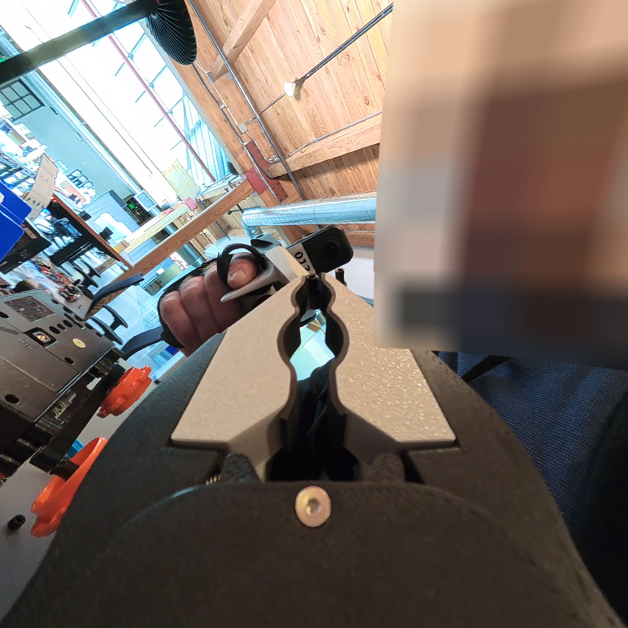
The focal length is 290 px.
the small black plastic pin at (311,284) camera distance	0.14 meters
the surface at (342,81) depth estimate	2.57 meters
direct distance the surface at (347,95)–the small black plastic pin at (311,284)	3.25 meters
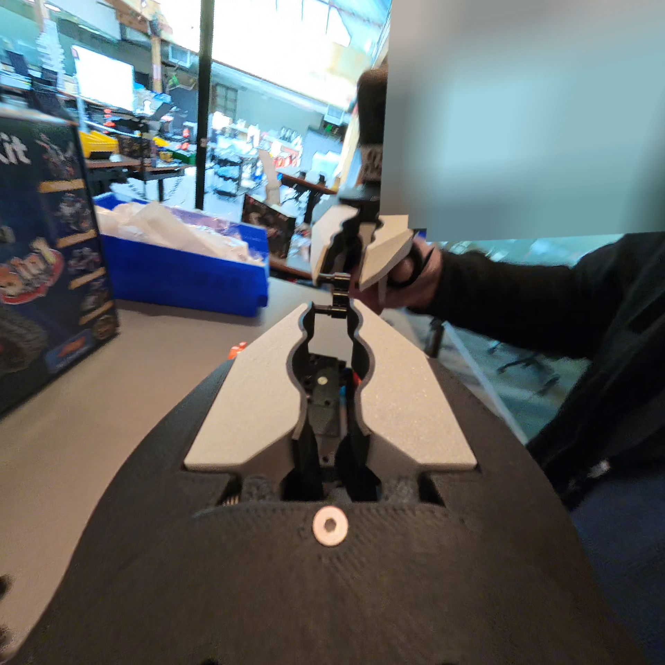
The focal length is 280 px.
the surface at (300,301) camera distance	0.60 meters
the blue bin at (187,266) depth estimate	0.41 meters
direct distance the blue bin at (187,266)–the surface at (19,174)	0.20 meters
